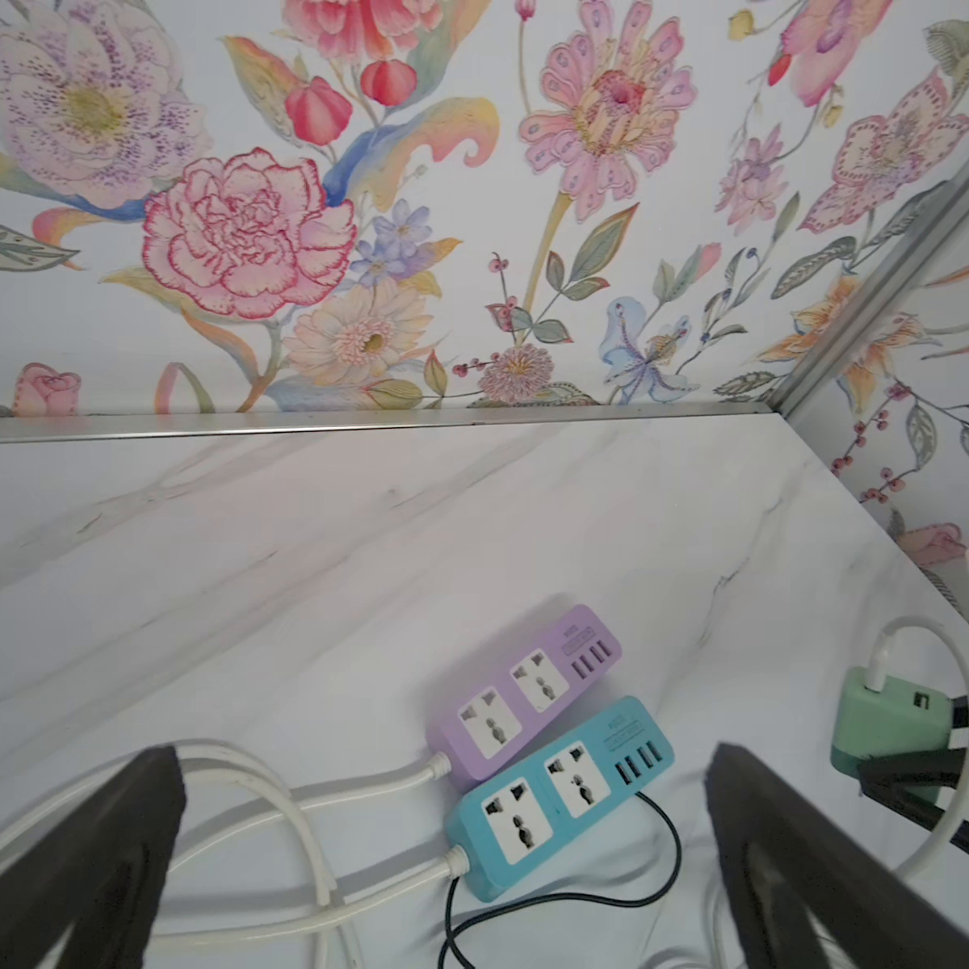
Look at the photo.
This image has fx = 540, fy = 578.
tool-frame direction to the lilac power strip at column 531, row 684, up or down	Down.
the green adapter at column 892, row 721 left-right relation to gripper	Right.
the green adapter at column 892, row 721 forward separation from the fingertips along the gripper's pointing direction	10.7 cm.
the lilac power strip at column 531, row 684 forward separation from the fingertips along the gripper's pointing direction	21.2 cm.
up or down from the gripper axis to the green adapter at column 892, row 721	Down.
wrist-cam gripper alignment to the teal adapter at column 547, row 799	6.2 cm to the right / 22.8 cm down.
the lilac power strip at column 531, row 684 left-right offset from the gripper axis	5.9 cm to the right.
